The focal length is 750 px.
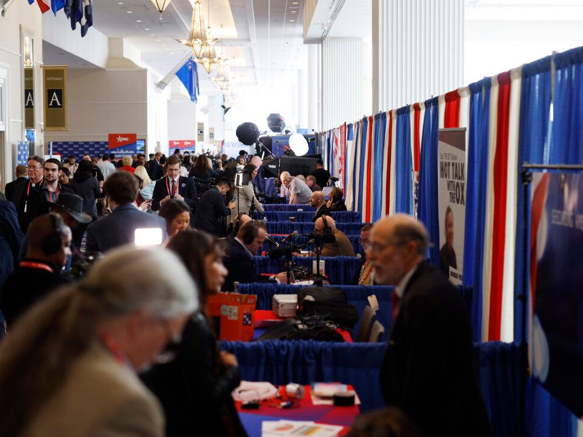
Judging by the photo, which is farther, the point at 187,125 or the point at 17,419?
the point at 187,125

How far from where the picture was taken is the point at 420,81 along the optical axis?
28.6 feet

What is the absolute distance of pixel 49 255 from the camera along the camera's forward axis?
10.5ft

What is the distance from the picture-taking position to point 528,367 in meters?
3.56

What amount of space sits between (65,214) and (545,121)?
254cm

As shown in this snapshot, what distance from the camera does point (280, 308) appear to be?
498 centimetres

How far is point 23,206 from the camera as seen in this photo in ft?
22.9

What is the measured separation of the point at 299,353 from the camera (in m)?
4.08

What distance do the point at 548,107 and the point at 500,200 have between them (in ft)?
2.39

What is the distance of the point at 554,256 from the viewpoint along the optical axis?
2.90m

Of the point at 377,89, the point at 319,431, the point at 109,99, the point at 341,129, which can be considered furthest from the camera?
the point at 109,99

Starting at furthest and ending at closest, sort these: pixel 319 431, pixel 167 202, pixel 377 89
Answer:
pixel 377 89 > pixel 167 202 > pixel 319 431

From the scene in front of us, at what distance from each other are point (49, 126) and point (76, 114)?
1191cm

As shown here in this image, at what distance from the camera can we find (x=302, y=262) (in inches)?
286

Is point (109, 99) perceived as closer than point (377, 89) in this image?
No

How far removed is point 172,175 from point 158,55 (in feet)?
82.1

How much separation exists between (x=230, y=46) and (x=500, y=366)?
96.5 ft

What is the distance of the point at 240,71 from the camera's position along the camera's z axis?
1730 inches

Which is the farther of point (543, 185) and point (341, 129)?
point (341, 129)

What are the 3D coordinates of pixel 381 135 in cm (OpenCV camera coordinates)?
(102, -94, 854)

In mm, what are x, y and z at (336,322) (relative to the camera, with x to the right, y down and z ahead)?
(285, 665, 4779)

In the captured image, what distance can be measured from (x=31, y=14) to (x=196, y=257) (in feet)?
43.9

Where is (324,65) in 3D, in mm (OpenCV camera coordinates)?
(852, -3895, 19146)
